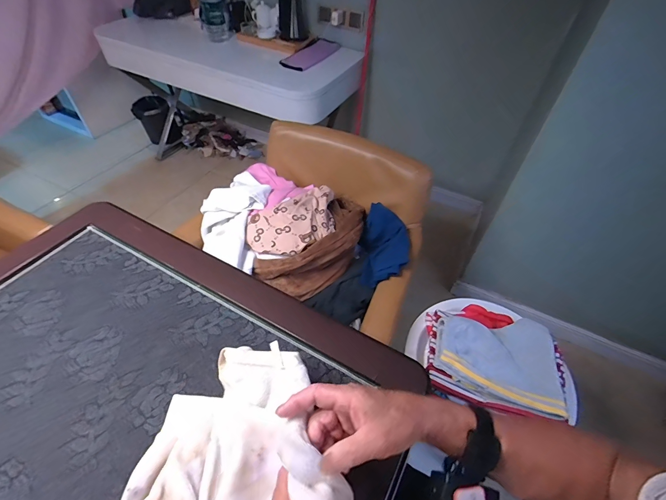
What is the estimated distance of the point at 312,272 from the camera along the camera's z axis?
3.042 ft

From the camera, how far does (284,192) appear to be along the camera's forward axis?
3.438 ft

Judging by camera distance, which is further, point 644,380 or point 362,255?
point 644,380

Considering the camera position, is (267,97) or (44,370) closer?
(44,370)

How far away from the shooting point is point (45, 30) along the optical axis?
1780 millimetres

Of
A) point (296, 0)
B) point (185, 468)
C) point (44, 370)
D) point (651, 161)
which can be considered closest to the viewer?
point (185, 468)

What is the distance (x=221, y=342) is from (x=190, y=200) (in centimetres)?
153.5

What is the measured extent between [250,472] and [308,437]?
16.8 centimetres

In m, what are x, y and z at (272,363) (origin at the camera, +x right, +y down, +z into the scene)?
(-0.101, 0.188, 0.549)

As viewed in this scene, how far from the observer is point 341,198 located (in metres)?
1.148

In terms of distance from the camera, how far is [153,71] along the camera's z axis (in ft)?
6.224

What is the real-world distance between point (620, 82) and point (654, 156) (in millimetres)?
277

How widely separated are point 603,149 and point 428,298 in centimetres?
103.9

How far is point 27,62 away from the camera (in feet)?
5.843

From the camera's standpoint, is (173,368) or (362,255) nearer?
(173,368)

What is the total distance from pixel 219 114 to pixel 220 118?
30 mm

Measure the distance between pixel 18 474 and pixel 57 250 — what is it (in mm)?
483

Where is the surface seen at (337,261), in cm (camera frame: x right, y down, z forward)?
(1.3, 3.4, 93.0)

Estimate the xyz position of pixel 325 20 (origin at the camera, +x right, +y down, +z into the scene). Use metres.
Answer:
(-0.040, -1.230, 1.771)

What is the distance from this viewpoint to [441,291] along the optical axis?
1.770 meters

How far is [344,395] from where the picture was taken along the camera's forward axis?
0.368 metres

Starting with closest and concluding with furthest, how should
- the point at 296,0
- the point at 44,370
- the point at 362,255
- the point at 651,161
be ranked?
the point at 44,370
the point at 651,161
the point at 362,255
the point at 296,0

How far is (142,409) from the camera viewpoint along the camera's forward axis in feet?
1.848
